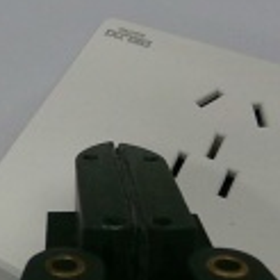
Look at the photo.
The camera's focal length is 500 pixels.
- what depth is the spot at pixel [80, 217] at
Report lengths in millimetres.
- The spot at pixel [80, 217] appears at a camera distance of 79 mm.
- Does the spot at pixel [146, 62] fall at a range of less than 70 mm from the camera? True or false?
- False
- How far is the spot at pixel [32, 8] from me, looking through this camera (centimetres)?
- Seen from the camera, the spot at pixel [32, 8] lies at a depth of 19.9 cm.
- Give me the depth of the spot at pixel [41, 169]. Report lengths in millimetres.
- From the viewpoint of this photo, the spot at pixel [41, 169] is 125 mm away.
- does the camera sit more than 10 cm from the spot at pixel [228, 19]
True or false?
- True
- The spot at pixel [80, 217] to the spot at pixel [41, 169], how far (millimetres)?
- Measured point to point, the spot at pixel [80, 217] and the spot at pixel [41, 169] are 49 mm apart.
